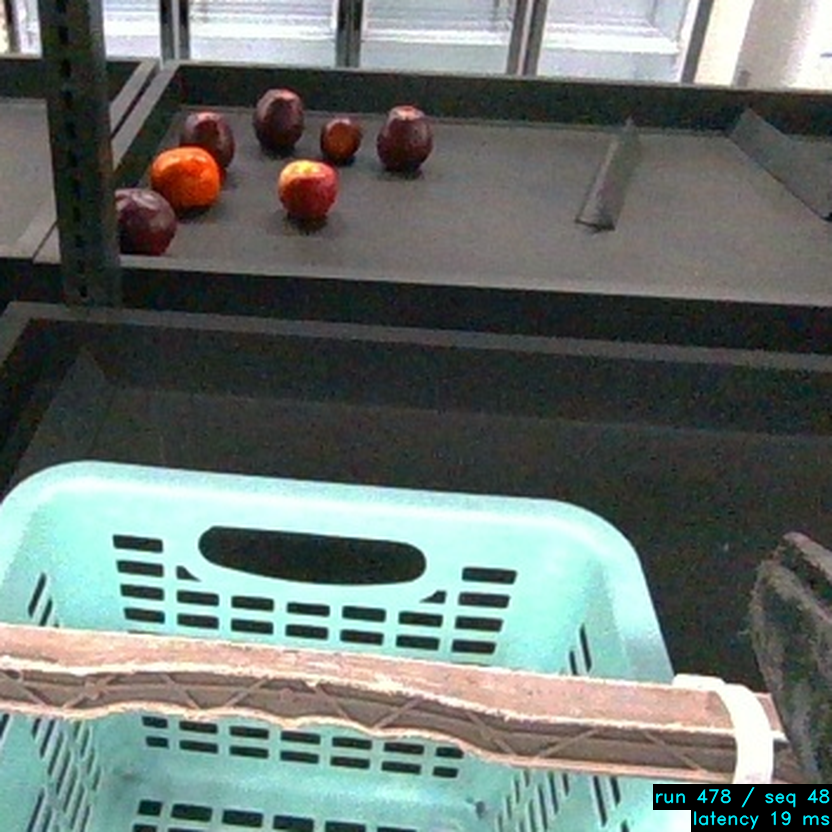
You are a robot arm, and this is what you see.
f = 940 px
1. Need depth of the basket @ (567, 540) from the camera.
42.2 centimeters
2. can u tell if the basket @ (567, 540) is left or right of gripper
Right
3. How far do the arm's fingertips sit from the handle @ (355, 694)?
12.3 centimeters
